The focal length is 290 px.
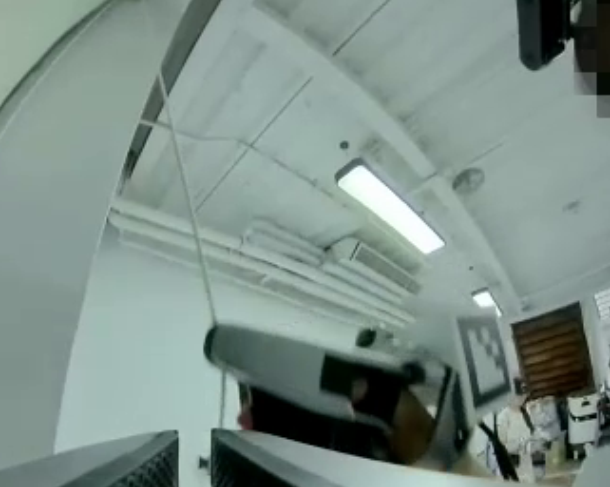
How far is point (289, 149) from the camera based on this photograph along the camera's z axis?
6.152 ft

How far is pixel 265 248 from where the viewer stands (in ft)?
7.65

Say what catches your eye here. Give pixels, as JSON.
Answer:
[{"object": "chain", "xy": [196, 236]}]

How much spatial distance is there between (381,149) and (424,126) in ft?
1.00

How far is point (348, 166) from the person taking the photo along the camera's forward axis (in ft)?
5.46

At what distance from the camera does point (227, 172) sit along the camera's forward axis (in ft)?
6.37

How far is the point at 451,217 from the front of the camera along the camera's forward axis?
8.594ft

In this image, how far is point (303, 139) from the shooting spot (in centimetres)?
183.1

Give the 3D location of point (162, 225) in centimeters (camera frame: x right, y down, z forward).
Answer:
(-90.4, -14.2, 171.4)

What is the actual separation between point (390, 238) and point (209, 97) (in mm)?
1988

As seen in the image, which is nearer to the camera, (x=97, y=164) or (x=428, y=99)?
(x=97, y=164)

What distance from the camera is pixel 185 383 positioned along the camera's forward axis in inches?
71.52

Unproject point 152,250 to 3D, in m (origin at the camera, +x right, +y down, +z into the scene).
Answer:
(-1.117, 0.023, 1.944)

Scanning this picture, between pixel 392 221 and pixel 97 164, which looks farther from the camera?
pixel 392 221

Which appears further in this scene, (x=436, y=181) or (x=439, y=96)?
(x=436, y=181)

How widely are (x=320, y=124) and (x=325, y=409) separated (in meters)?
1.81

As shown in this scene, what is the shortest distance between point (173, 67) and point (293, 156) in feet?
2.99

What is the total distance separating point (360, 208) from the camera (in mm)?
2427
